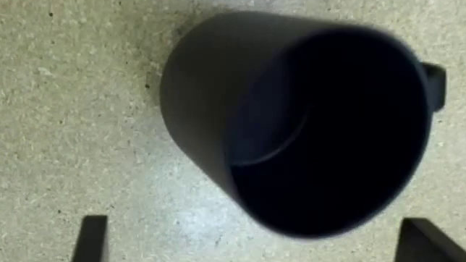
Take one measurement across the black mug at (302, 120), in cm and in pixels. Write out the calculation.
Actual size ≈ 12.3 cm
Endpoints: (166, 64), (415, 167)
Size in pixels = √((415 - 166)² + (167 - 64)²) = 269 px
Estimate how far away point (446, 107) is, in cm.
31.6
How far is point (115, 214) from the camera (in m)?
0.308
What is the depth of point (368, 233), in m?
0.344
